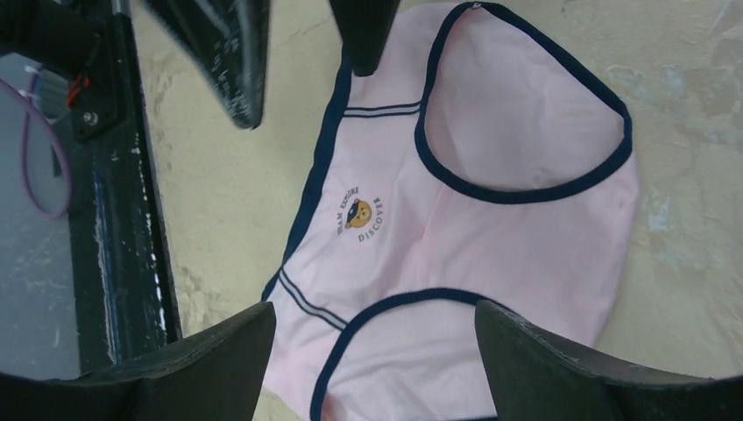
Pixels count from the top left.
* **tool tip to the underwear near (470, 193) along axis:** 4.1 inches
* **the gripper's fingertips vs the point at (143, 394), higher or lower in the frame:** Higher
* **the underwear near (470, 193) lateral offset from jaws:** Right 2.5 inches
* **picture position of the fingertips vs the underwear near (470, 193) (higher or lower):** Lower
